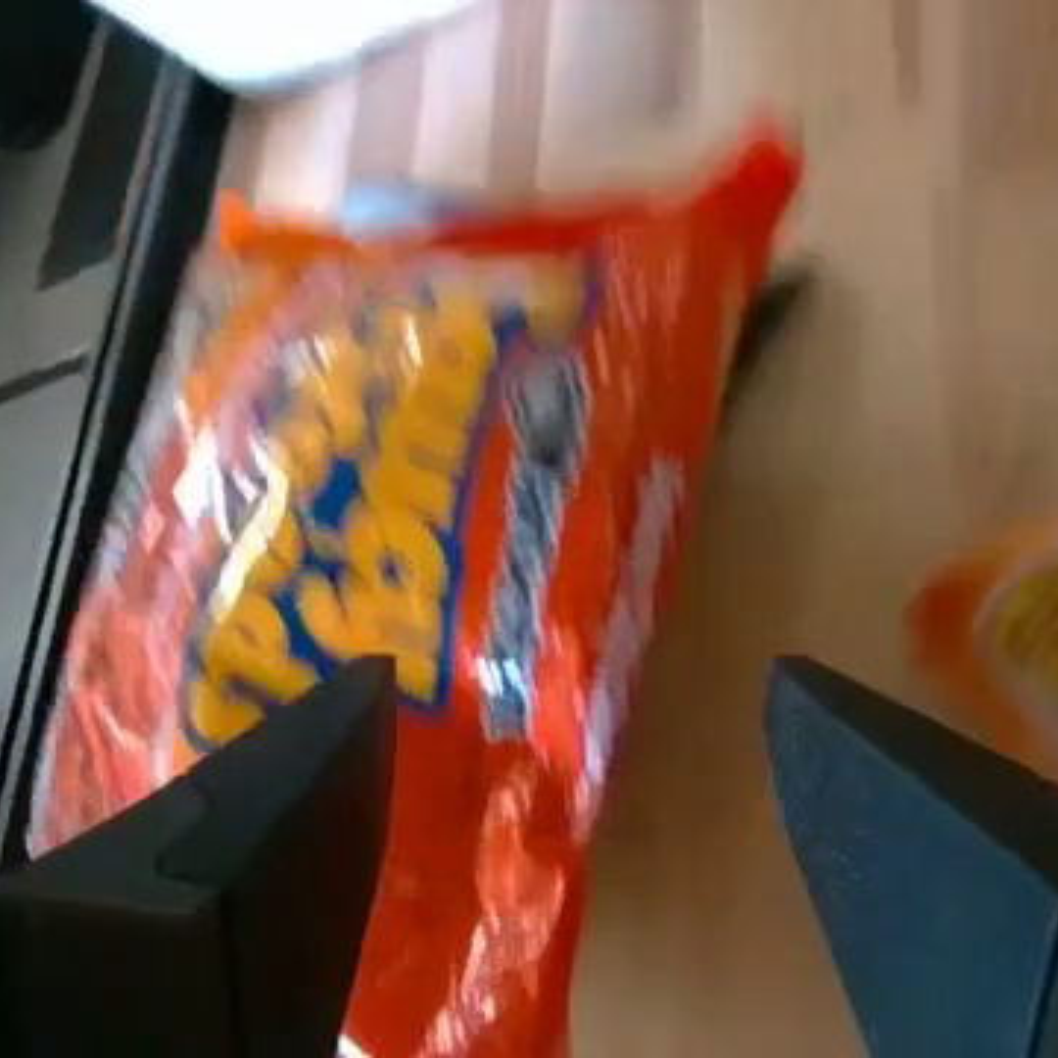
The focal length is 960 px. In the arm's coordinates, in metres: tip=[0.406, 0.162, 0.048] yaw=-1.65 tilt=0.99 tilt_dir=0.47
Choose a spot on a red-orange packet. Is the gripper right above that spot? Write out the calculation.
Red-orange packet: at (415, 589)
Going straight down, the gripper lands at: (627, 715)
Offset right in the picture ≈ -0.025 m
Offset up in the picture ≈ 0.018 m
Picture right, in the arm's axes = (cos(yaw), sin(yaw)) = (cos(-1.65), sin(-1.65)) = (-0.079, -0.997)
Picture up, in the arm's axes = (-sin(yaw), cos(yaw)) = (0.997, -0.079)
Move = offset right × picture right + offset up × picture up = -0.025 × (-0.079, -0.997) + 0.018 × (0.997, -0.079) = (0.020, 0.024) m
New position = tip + move = (0.406, 0.162) + (0.020, 0.024) = (0.426, 0.186) m
Length of the move = √(0.020² + 0.024²) = 0.031 m
Lined up (within 0.02 m)? 0.031 ≥ 0.02, so no
